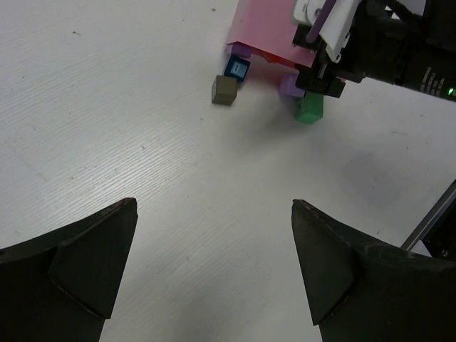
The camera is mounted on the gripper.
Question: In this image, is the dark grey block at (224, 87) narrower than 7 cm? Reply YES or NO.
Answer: YES

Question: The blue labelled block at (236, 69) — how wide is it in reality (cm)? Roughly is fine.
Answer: 3 cm

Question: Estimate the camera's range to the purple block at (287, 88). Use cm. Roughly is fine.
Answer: 42 cm

